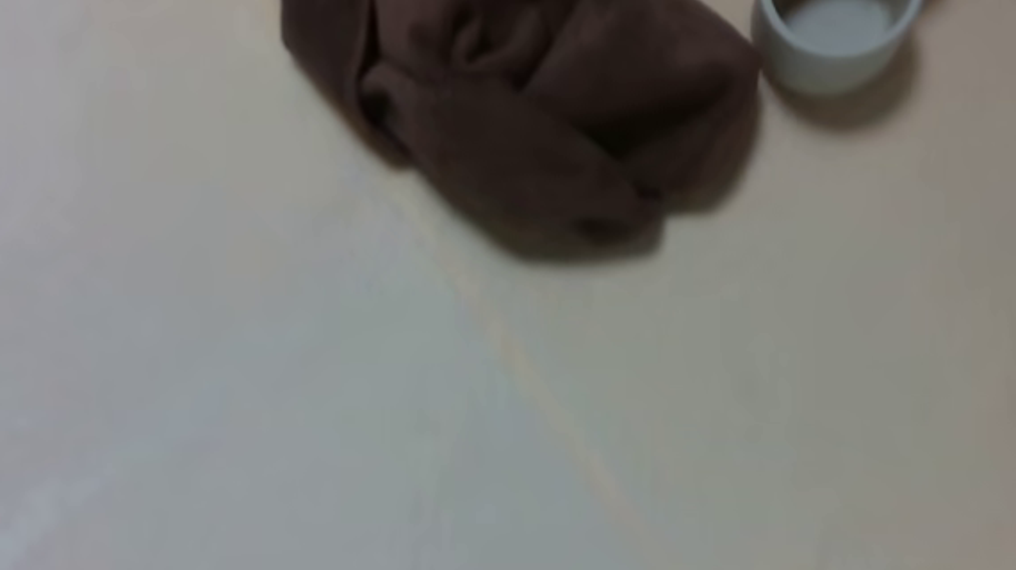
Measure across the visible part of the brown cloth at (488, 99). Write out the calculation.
True size ≈ 14.6 cm
Opposite edges: (334, 99), (754, 99)
Size in the image = 754 - 334 = 420 px
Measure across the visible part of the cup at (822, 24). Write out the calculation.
True size ≈ 5.2 cm
Opposite edges: (754, 24), (911, 24)
Size in the image = 911 - 754 = 157 px
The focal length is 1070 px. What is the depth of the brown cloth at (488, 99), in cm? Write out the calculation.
Depth = focal length * true size / size in the image = 1070 * 14.6 / 420 = 37.2 cm
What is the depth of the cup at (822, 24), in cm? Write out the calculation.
Depth = focal length * true size / size in the image = 1070 * 5.2 / 157 = 35.4 cm
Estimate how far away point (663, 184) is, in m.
0.379
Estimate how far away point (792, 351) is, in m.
0.385
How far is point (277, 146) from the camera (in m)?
0.400
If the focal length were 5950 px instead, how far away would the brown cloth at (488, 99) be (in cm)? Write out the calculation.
Depth = focal length * true size / size in the image = 5950 * 14.6 / 420 = 206.8 cm
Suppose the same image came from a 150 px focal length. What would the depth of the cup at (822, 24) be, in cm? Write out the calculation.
Depth = focal length * true size / size in the image = 150 * 5.2 / 157 = 5.0 cm
